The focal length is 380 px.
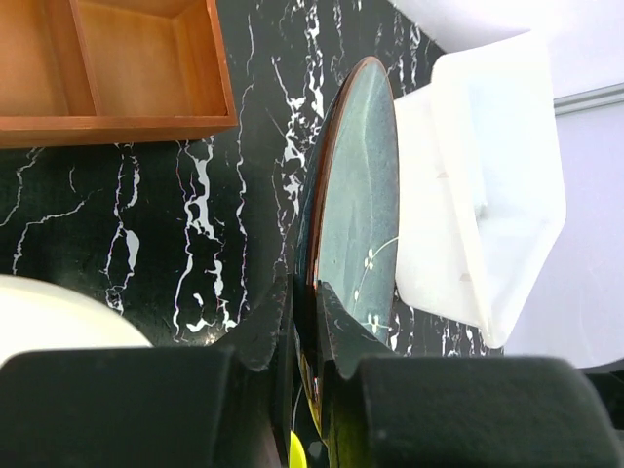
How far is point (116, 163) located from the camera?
0.826 ft

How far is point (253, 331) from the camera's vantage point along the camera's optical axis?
90mm

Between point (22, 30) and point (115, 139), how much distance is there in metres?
0.073

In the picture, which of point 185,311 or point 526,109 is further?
point 526,109

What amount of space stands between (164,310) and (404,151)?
27.0 centimetres

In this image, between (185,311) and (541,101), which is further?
(541,101)

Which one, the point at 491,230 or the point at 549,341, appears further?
the point at 549,341

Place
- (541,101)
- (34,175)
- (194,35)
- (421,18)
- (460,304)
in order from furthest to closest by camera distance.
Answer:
1. (541,101)
2. (421,18)
3. (460,304)
4. (194,35)
5. (34,175)

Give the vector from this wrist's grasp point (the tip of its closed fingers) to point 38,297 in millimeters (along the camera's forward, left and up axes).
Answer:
(1, 108, -5)

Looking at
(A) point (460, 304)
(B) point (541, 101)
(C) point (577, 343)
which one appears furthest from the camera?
(C) point (577, 343)

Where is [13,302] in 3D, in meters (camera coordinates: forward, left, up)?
(0.149, 0.119, -0.026)

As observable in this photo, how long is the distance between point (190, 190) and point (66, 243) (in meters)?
0.092

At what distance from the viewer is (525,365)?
0.111ft

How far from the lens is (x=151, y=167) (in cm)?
26.9

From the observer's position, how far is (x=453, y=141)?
0.335 m

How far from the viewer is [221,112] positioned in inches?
10.33

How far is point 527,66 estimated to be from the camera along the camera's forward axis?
572 mm

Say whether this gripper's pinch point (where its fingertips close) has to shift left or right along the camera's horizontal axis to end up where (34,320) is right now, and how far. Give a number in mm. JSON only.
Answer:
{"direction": "left", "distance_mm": 115}

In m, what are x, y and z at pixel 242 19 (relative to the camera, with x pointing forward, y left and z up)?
(0.327, 0.062, 0.189)

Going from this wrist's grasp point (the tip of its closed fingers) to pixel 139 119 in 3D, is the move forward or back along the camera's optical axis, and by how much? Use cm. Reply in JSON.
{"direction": "forward", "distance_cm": 6.6}

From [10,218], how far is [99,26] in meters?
0.133

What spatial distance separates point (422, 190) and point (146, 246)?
0.869ft

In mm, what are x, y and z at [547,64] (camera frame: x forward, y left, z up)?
(564, -351, 259)

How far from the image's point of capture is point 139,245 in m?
0.262

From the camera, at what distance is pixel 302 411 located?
355 millimetres

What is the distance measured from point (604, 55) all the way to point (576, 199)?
268mm

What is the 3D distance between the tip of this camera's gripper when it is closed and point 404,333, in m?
0.395
